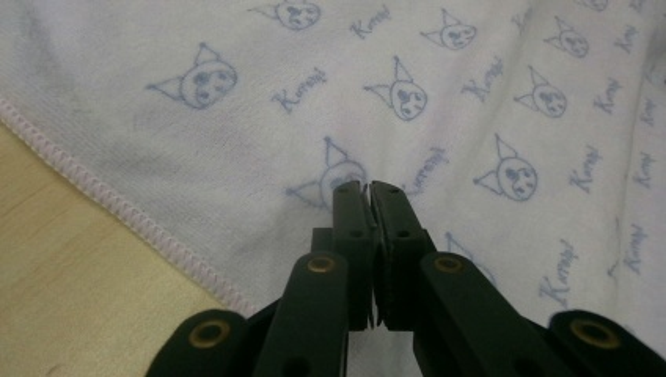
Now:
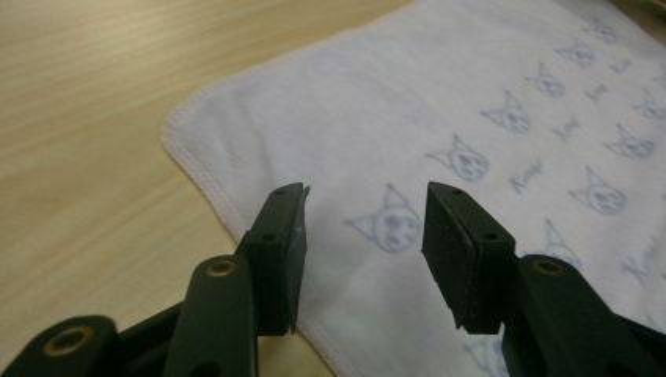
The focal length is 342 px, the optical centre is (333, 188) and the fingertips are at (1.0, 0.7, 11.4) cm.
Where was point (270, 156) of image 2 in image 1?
[48, 28]
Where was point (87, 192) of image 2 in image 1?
out of view
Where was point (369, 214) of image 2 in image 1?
[177, 75]
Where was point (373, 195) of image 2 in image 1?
[182, 56]
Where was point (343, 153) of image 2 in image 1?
[145, 18]
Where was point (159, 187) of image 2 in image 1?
out of view
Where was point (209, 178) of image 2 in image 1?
out of view
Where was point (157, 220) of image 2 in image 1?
out of view
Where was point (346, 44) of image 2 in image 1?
out of view
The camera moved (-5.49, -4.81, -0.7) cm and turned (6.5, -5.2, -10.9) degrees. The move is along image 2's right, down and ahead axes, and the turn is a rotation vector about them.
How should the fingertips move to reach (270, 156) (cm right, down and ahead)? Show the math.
Match in image 1: (48, 28)
Lens distortion: small
With the camera's turn undone = (48, 28) rotated by (-6.5, 5.2, 10.9) degrees = (136, 39)
Parallax in x = 136 - 270 = -134 px
Pixels from centre = 136 - 333 = -197 px
Depth = (focal length * move right - pixels from centre * move ahead) / parallax = (342 * (-5.49) - (-197) * (-0.7)) / (-134) = (-1877.58 - 137.9) / (-134) = -2015.48 / (-134) = 15.0 cm
Right of the camera = (x - centre x) * depth / focal length = (270 - 333) * 15.0 / 342 = -2.8 cm
Down from the camera = (y - centre y) * depth / focal length = (156 - 188) * 15.0 / 342 = -1.4 cm
Offset = (right, down, depth) - fingertips = (-2.8, -1.4, 15.0) - (1.0, 0.7, 11.4) = (-3.8, -2.1, 3.6) cm
If I closed now, would that point be between the fingertips? no
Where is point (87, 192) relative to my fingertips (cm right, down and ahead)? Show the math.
Match in image 1: out of view, so can't triangulate
Estimated depth ≈ 12.3 cm
Right of the camera = (x - centre x) * depth / focal length = (87 - 333) * 12.3 / 342 = -8.8 cm
Down from the camera = (y - centre y) * depth / focal length = (192 - 188) * 12.3 / 342 = 0.1 cm
Offset = (right, down, depth) - fingertips = (-8.8, 0.1, 12.3) - (1.0, 0.7, 11.4) = (-9.8, -0.6, 0.9) cm
If I closed now, would that point be between the fingertips? no
